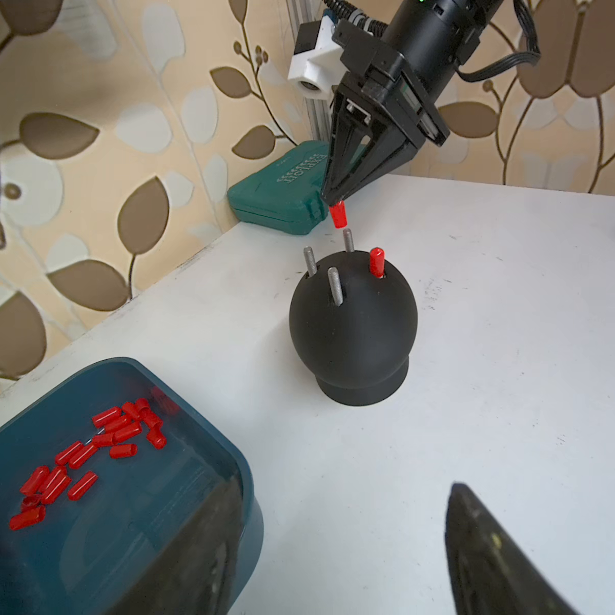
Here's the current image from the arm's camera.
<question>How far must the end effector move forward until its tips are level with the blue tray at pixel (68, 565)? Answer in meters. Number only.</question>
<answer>0.090</answer>
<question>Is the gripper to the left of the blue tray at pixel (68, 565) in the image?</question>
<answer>Nope.</answer>
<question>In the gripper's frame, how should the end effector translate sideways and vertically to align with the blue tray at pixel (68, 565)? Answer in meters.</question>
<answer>left 0.214 / down 0.201</answer>
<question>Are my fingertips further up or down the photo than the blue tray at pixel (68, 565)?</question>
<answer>Up.</answer>
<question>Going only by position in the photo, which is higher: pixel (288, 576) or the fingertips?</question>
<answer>The fingertips.</answer>
